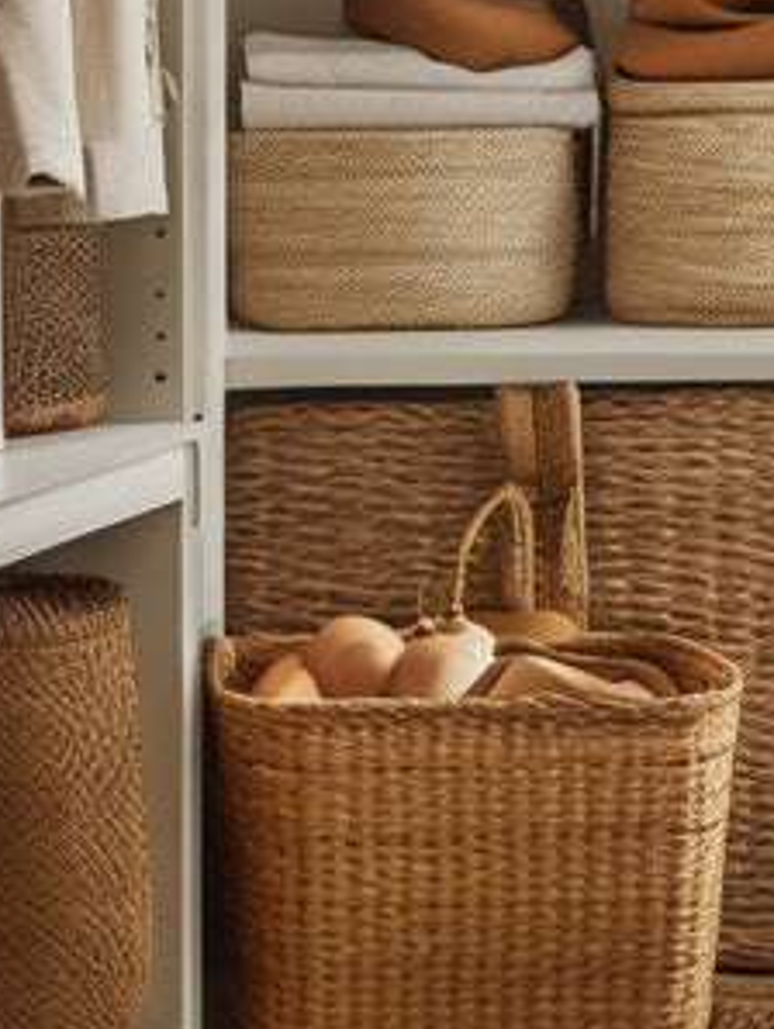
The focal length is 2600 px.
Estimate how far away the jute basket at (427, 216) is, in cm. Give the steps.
Endpoints: (227, 232), (582, 227)
Real size: about 35.0 cm
Size in pixels = sqrt((582 - 227)^2 + (232 - 227)^2) = 355 px
Depth = focal length * real size / size in pixels = 2600 * 35.0 / 355 = 256.3 cm
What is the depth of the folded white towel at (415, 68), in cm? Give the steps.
Endpoints: (240, 57), (597, 72)
Real size: about 35.6 cm
Size in pixels = sqrt((597 - 240)^2 + (72 - 57)^2) = 357 px
Depth = focal length * real size / size in pixels = 2600 * 35.6 / 357 = 259.3 cm
